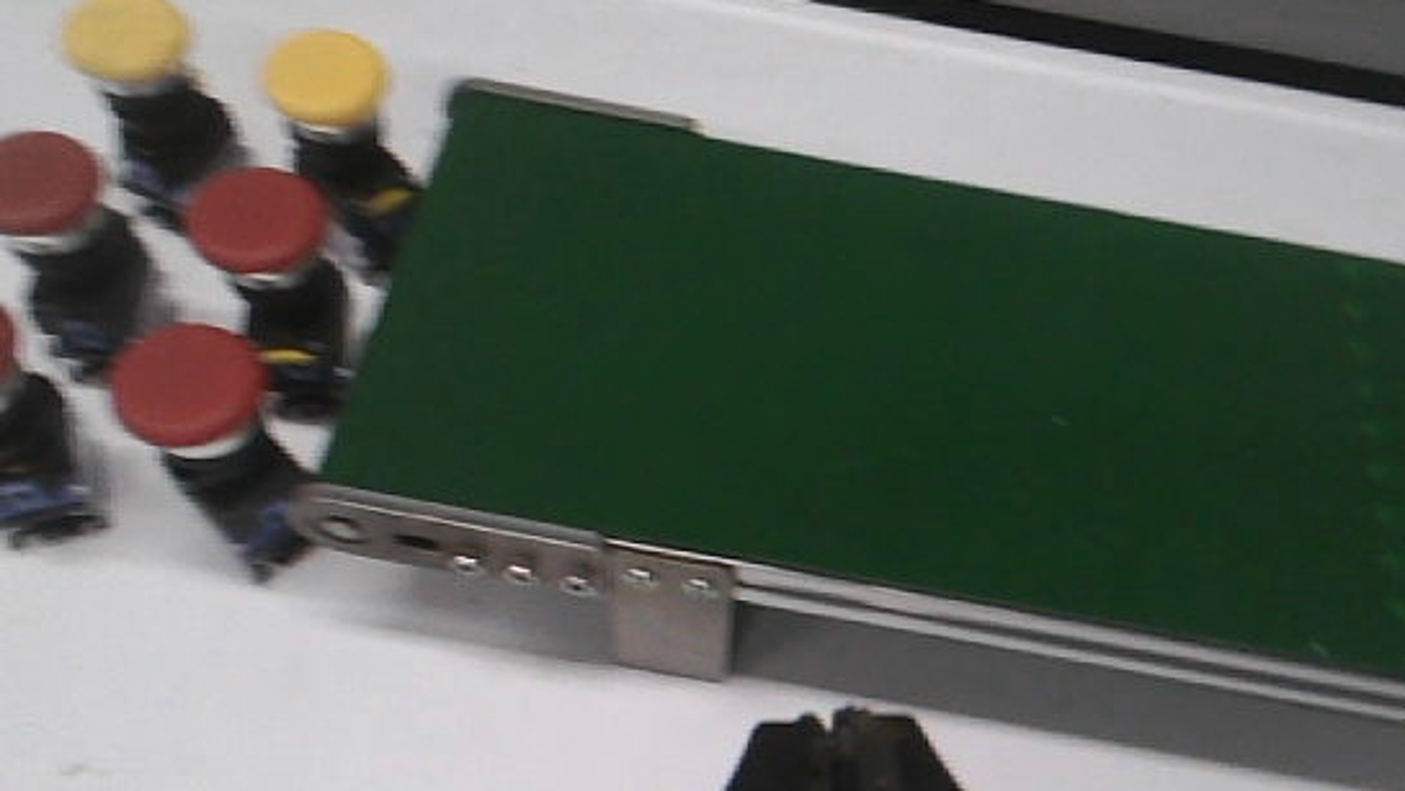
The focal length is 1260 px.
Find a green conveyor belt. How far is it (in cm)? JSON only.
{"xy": [656, 336], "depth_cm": 36.2}
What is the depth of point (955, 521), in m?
0.340
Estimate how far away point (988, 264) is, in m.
0.390
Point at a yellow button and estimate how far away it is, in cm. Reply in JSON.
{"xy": [323, 78], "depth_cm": 39.0}
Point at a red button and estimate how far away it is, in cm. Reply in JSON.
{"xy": [186, 382], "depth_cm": 33.0}
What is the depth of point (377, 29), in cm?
51.3
